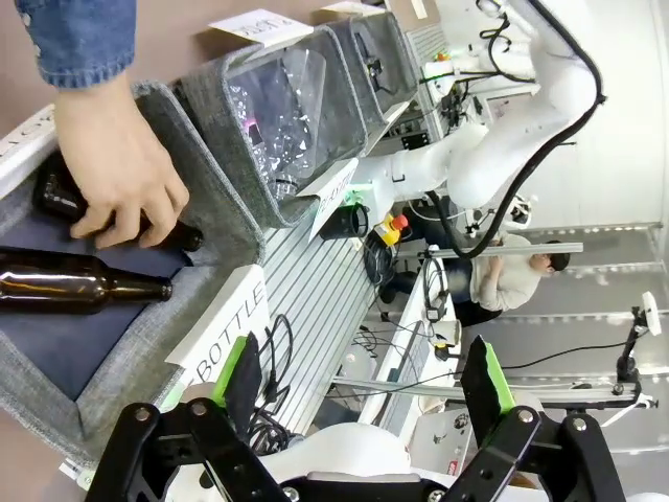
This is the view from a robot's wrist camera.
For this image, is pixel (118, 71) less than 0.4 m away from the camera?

Yep.

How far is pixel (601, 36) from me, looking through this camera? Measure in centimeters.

204.2 cm.

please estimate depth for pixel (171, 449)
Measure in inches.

Estimated at 3.5 in.

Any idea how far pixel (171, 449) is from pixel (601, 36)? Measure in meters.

My estimate is 3.421 m.

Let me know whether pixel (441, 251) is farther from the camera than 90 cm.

Yep.

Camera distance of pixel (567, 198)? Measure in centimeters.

I'd estimate 316.9 cm.

